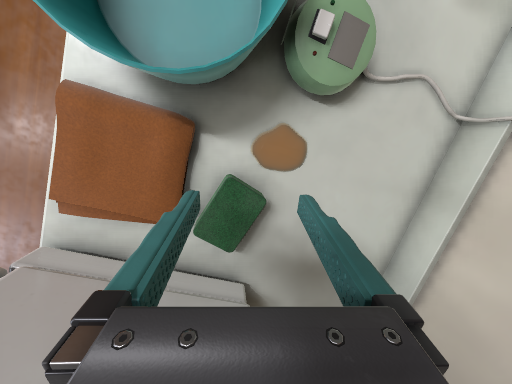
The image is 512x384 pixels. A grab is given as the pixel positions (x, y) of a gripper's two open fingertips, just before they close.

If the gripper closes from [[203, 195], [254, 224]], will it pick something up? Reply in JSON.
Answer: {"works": true}

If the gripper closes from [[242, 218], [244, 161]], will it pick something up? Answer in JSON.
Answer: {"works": false, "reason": "finger_hits_object"}

